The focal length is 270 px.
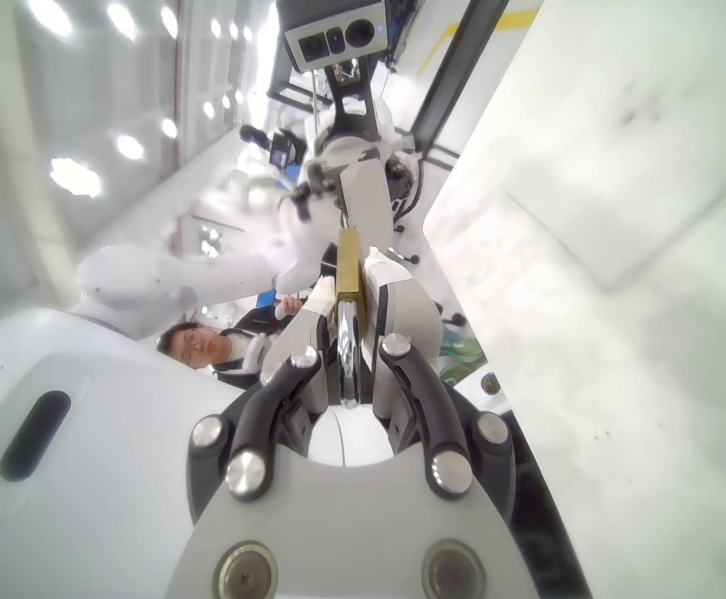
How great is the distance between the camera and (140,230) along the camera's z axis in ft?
13.023

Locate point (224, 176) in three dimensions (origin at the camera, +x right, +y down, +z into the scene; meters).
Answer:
(-2.424, -1.989, 4.807)

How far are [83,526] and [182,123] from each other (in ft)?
18.576

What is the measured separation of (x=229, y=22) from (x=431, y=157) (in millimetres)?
5339

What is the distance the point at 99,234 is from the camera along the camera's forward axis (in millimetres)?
3671

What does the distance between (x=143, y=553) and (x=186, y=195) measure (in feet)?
17.791

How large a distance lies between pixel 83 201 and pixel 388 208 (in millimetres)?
4876

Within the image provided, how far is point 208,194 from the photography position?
467.8cm

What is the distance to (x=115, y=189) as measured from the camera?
3.675 metres

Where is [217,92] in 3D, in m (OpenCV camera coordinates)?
(-2.526, -3.465, 4.634)

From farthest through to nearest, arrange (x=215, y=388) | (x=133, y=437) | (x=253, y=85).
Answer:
(x=253, y=85), (x=215, y=388), (x=133, y=437)

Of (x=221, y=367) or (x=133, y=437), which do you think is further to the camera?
(x=221, y=367)

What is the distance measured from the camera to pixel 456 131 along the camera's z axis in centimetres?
122.5

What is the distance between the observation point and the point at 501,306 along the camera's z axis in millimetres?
318

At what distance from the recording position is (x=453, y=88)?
1.037m

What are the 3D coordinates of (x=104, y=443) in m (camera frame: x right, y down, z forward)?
(-0.207, 0.127, 0.203)

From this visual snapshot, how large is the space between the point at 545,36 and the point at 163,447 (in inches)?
25.23

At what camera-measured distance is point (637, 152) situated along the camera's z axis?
0.206 metres

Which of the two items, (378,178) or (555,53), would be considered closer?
(378,178)

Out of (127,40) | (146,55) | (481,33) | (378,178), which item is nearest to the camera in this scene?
(378,178)

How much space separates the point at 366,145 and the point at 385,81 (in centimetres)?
396.8

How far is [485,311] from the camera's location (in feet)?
1.116

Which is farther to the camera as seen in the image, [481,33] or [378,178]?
[481,33]
